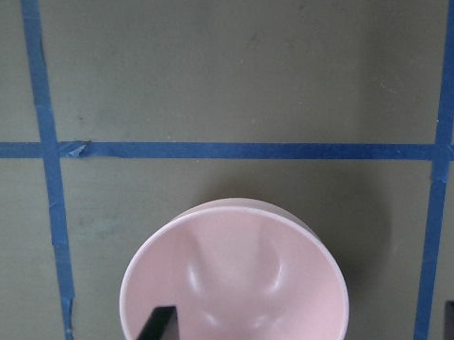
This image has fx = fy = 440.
Q: If the gripper were to line up with the bowl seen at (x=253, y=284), would it shift left or right?
A: left
Q: if the hand moves 2 inches straight ahead, does it still fall short of the bowl
A: Yes.
